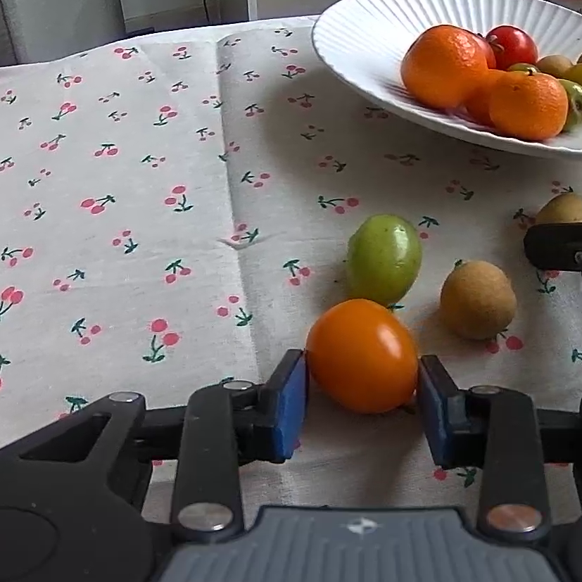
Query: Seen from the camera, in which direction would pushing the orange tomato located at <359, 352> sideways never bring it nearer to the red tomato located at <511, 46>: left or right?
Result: Left
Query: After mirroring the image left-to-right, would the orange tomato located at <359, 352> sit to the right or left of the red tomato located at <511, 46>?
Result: Right
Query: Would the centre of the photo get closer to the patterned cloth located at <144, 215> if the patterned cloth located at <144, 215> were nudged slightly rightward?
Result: Yes
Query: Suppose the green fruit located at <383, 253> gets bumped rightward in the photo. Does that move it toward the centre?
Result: No
